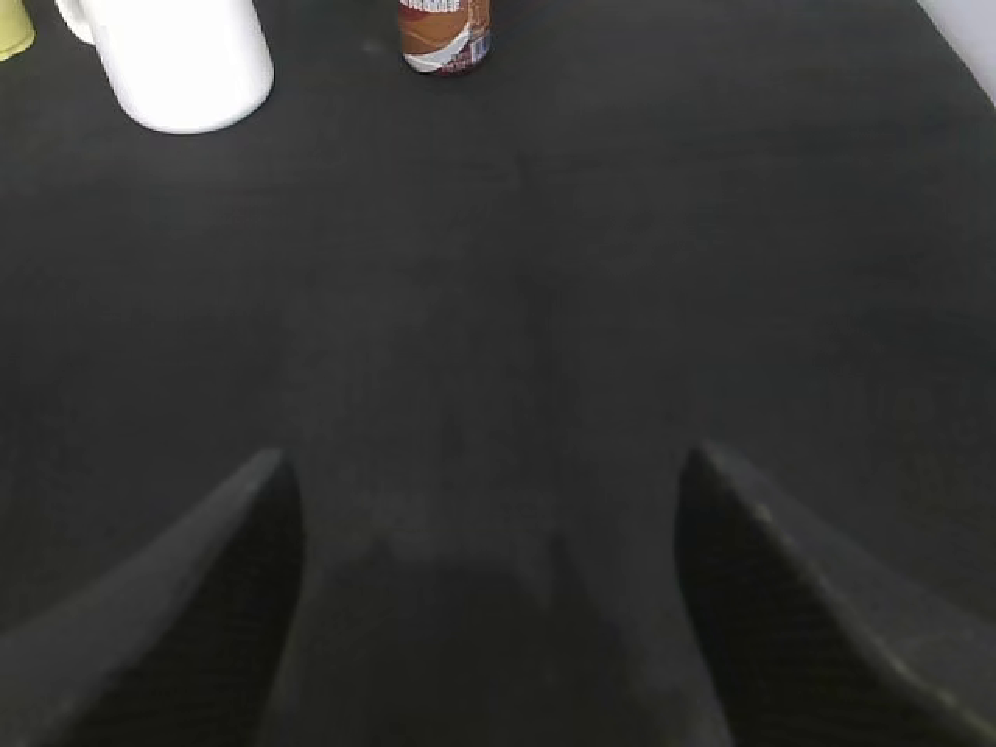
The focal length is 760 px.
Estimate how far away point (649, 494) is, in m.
0.260
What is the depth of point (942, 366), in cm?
29.1
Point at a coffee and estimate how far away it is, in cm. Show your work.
Location: (444, 31)
Edges: (400, 37), (490, 37)
Span in pixels = 490 - 400 = 90 px
Actual span ~ 4.8 cm
Depth = focal length * actual span / span in pixels = 760 * 4.8 / 90 = 40.5 cm
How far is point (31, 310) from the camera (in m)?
0.317
